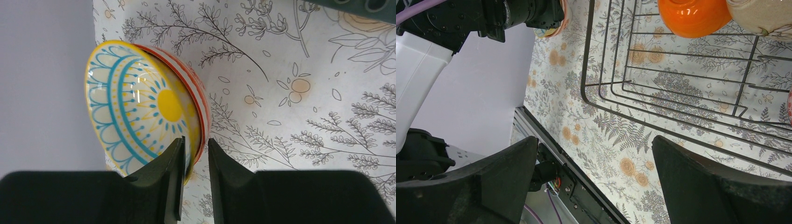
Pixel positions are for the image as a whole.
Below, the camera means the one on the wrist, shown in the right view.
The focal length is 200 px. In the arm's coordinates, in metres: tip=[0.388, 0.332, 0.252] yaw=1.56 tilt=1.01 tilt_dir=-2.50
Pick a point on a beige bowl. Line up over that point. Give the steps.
Beige bowl: pixel (764, 14)
Going straight down, the gripper lands at: (702, 110)
Gap right in the image ≈ 0.078 m
Gap up in the image ≈ 0.102 m
Image right, in the arm's axes = (cos(yaw), sin(yaw)) = (cos(1.56), sin(1.56)) = (0.011, 1.000)
Image up, in the arm's axes = (-sin(yaw), cos(yaw)) = (-1.000, 0.011)
Move = gap right × image right + gap up × image up = 0.078 × (0.011, 1.000) + 0.102 × (-1.000, 0.011) = (-0.101, 0.079) m
New position = tip + move = (0.388, 0.332) + (-0.101, 0.079) = (0.287, 0.411) m
Distance to move = √((-0.101)² + 0.079²) = 0.128 m
Already lined up (within 0.02 m)? 0.128 ≥ 0.02, so no
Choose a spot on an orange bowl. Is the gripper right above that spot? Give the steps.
Orange bowl: pixel (692, 16)
Going straight down, the gripper lands at: (702, 110)
Gap right in the image ≈ 0.002 m
Gap up in the image ≈ 0.128 m
Image right, in the arm's axes = (cos(yaw), sin(yaw)) = (cos(1.56), sin(1.56)) = (0.011, 1.000)
Image up, in the arm's axes = (-sin(yaw), cos(yaw)) = (-1.000, 0.011)
Move = gap right × image right + gap up × image up = 0.002 × (0.011, 1.000) + 0.128 × (-1.000, 0.011) = (-0.128, 0.003) m
New position = tip + move = (0.388, 0.332) + (-0.128, 0.003) = (0.260, 0.335) m
Distance to move = √((-0.128)² + 0.003²) = 0.128 m
Lined up (within 0.02 m)? 0.128 ≥ 0.02, so no
